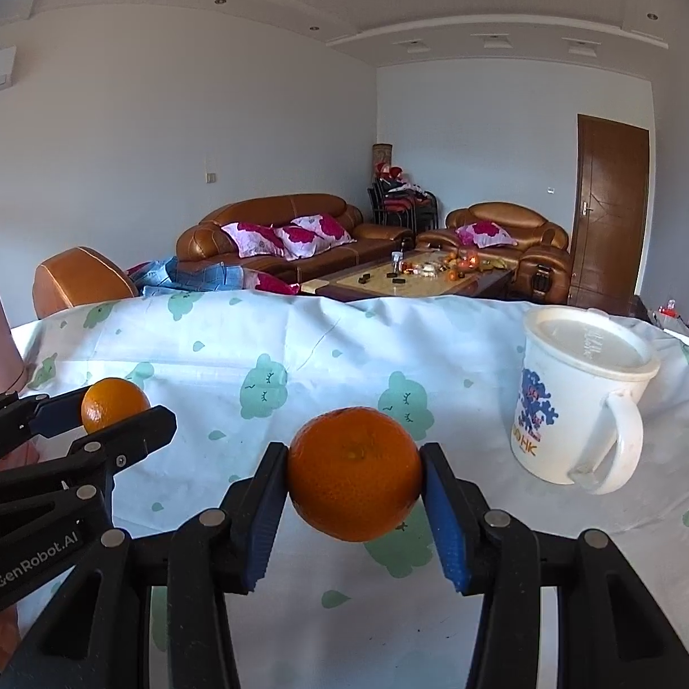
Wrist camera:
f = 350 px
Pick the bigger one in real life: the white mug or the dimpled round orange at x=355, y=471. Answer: The white mug
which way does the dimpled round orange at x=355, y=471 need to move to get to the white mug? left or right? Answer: Right
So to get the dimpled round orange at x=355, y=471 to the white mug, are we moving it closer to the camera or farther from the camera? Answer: Farther
